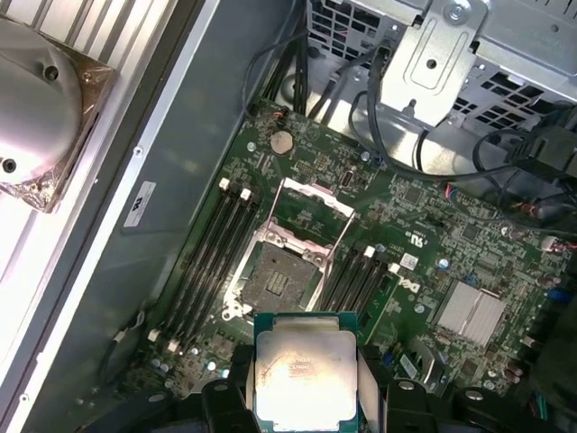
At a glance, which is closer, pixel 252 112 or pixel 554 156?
pixel 554 156

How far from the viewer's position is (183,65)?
0.172 metres

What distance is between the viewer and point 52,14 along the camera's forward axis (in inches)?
14.07

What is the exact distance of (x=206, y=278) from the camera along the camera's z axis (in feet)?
1.052

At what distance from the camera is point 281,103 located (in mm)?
333

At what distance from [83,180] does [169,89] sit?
23.6 centimetres

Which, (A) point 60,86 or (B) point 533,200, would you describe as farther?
(A) point 60,86

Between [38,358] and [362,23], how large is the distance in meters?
0.287

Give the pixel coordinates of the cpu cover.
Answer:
[319,195]

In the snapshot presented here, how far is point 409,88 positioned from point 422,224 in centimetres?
12.5

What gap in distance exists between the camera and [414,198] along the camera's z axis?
310mm

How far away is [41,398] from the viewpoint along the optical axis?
0.625ft

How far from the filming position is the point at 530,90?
236 millimetres

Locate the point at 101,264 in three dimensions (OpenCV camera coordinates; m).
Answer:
(-0.100, 0.024, 0.193)

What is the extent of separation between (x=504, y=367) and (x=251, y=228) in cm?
24.9

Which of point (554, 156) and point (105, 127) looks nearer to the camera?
point (554, 156)

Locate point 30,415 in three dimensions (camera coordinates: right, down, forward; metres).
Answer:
(-0.134, 0.102, 0.185)

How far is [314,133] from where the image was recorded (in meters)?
0.316
